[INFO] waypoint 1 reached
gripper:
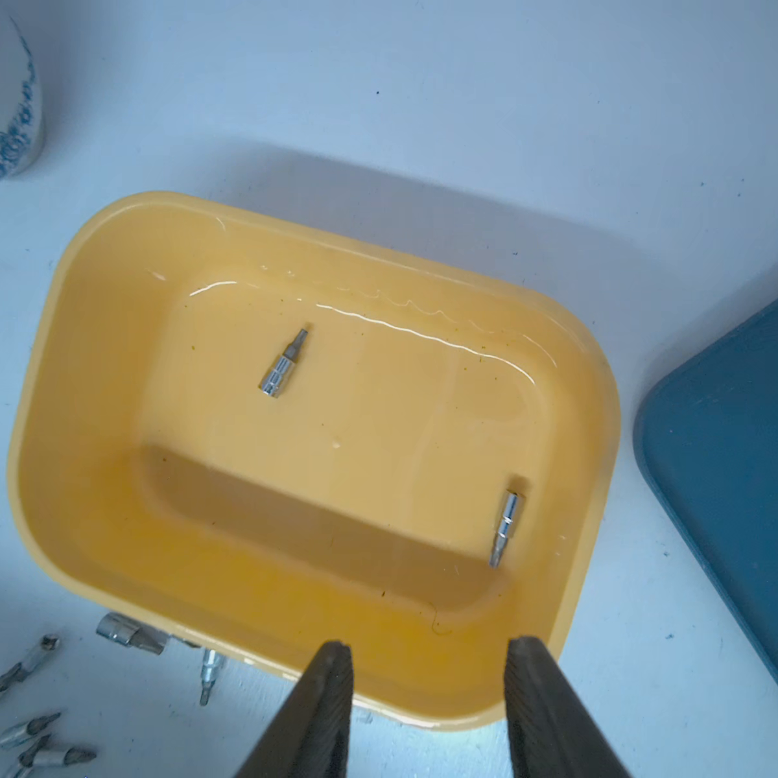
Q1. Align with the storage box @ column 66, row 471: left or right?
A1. left

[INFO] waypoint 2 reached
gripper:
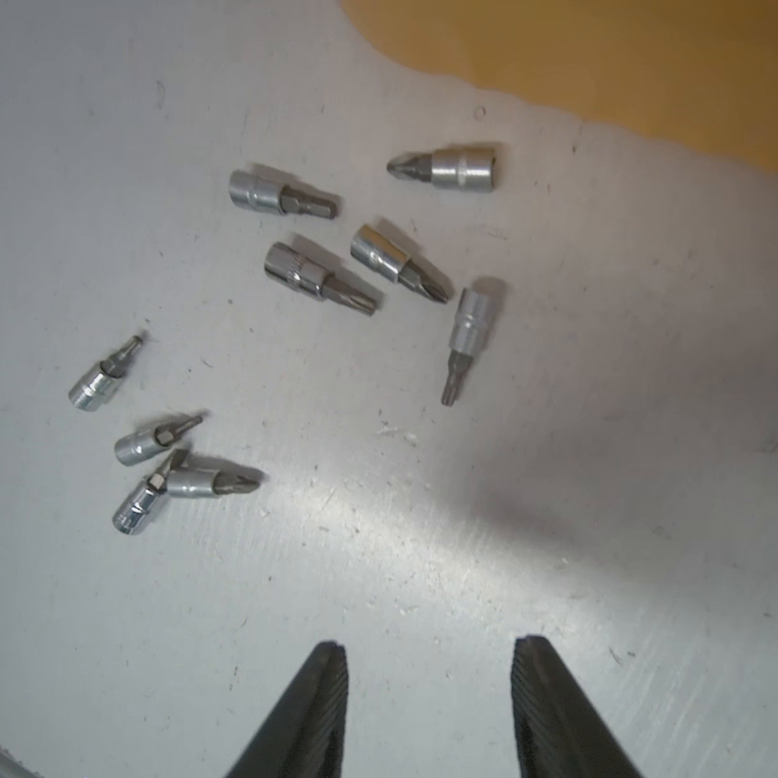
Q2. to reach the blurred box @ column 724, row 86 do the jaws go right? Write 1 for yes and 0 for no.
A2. 1

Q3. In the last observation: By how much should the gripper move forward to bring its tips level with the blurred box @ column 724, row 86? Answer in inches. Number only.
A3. 3.0

